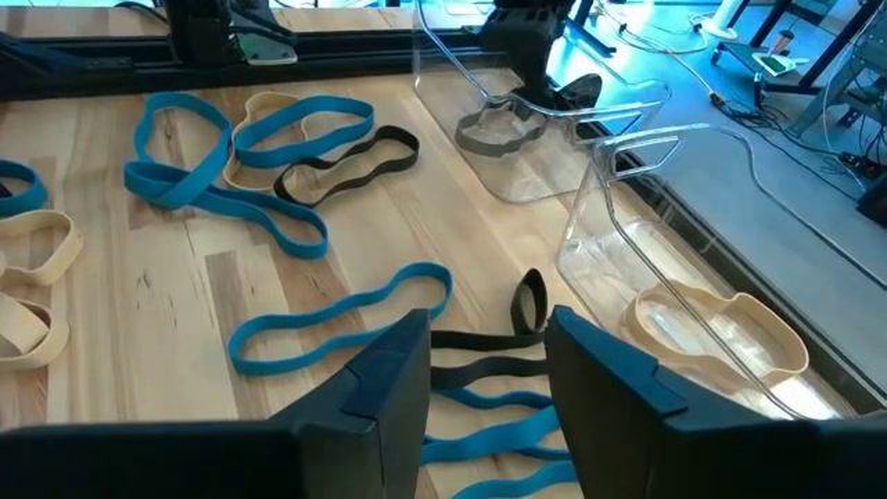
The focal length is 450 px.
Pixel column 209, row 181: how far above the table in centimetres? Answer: 1.8 cm.
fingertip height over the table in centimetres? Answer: 18.2 cm.
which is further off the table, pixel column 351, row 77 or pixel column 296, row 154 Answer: Pixel column 296, row 154.
